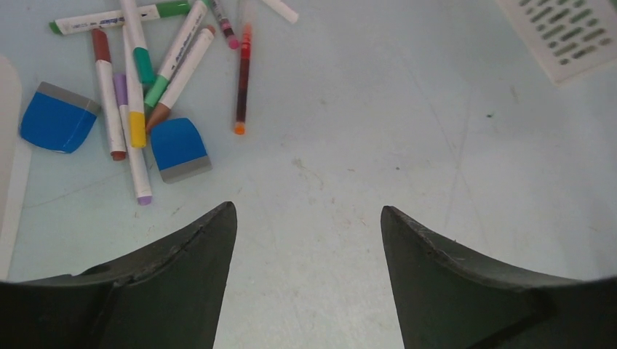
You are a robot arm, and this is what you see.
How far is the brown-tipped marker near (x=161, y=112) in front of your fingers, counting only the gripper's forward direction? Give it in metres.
Around 0.146 m forward.

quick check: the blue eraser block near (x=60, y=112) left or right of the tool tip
left

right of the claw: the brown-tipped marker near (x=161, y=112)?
Nope

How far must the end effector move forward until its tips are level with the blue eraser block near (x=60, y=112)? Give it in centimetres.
It's 12.6 cm.

